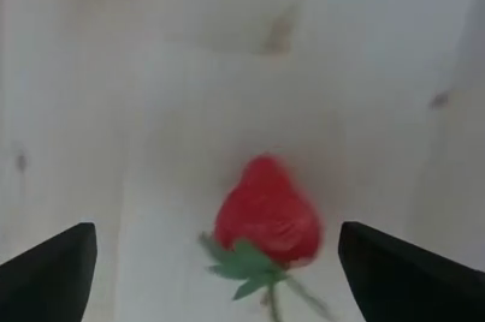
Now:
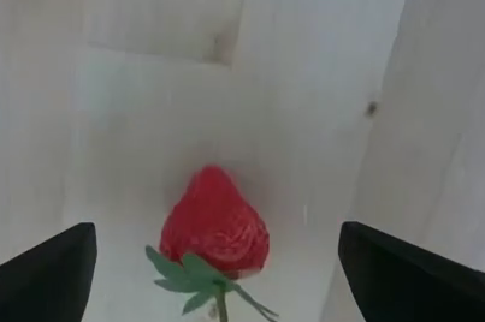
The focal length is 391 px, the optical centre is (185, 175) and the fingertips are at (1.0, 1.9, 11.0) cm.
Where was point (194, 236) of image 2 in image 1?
[246, 225]
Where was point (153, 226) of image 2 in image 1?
[209, 213]
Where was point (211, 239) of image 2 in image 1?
[262, 229]
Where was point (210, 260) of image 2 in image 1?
[261, 249]
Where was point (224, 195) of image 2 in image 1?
[275, 185]
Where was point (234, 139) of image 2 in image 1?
[288, 130]
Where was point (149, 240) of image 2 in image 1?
[205, 227]
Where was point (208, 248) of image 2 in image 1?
[259, 237]
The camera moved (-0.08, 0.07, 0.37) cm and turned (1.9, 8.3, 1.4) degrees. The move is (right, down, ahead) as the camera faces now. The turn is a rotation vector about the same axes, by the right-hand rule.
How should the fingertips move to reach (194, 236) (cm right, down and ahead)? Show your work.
Match in image 1: (246, 225)
Lens distortion: small
Without the rotation = (246, 225) rotated by (-1.9, -8.3, -1.4) degrees = (190, 237)
Shift in x = 190 − 194 = -4 px, too small to triangulate
Depth by eye ≈ 10.2 cm
Right of the camera = (x − centre x) × depth ÷ focal length = (194 − 185) × 10.2 ÷ 391 = 0.2 cm
Down from the camera = (y − centre y) × depth ÷ focal length = (236 − 175) × 10.2 ÷ 391 = 1.6 cm
Offset = (right, down, depth) − fingertips = (0.2, 1.6, 10.2) − (1.0, 1.9, 11.0) = (-0.8, -0.3, -0.8) cm
Would the fingertips close on that exact spot? yes
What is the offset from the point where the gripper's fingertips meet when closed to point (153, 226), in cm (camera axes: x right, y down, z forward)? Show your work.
Match in image 1: (209, 213)
Lens distortion: small
Without the rotation = (209, 213) rotated by (-1.9, -8.3, -1.4) degrees = (153, 226)
Shift in x = 153 − 153 = 0 px, too small to triangulate
Depth by eye ≈ 13.0 cm
Right of the camera = (x − centre x) × depth ÷ focal length = (153 − 185) × 13.0 ÷ 391 = -1.1 cm
Down from the camera = (y − centre y) × depth ÷ focal length = (226 − 175) × 13.0 ÷ 391 = 1.7 cm
Offset = (right, down, depth) − fingertips = (-1.1, 1.7, 13.0) − (1.0, 1.9, 11.0) = (-2.1, -0.2, 2.0) cm
Would the fingertips close on that exact spot? no
